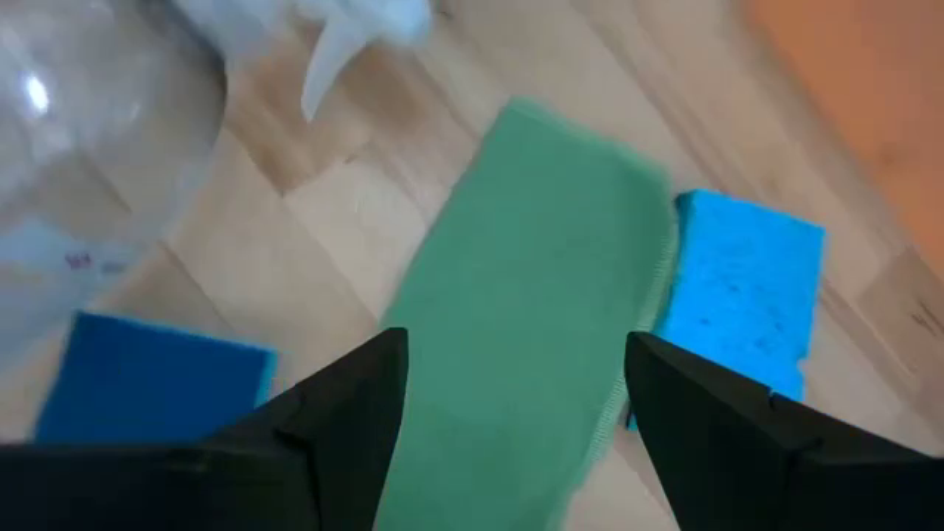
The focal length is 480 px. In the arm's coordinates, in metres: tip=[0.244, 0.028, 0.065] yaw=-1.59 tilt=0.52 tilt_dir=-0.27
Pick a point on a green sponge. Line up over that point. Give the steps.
Green sponge: at (524, 311)
Spot straight below the gripper: (469, 345)
Error right in the picture: about 0.023 m
Error up in the picture: about 0.013 m
Picture right, in the arm's axes = (cos(yaw), sin(yaw)) = (cos(-1.59), sin(-1.59)) = (-0.019, -1.000)
Picture up, in the arm's axes = (-sin(yaw), cos(yaw)) = (1.000, -0.019)
Move = error right * picture right + error up * picture up = 0.023 * (-0.019, -1.000) + 0.013 * (1.000, -0.019) = (0.013, -0.023) m
Goal = tip + move = (0.244, 0.028) + (0.013, -0.023) = (0.257, 0.005) m
Length of the move = sqrt(0.013^2 + (-0.023)^2) = 0.026 m
Lined up before moving (within 0.02 m)? 0.026 >= 0.02, so no
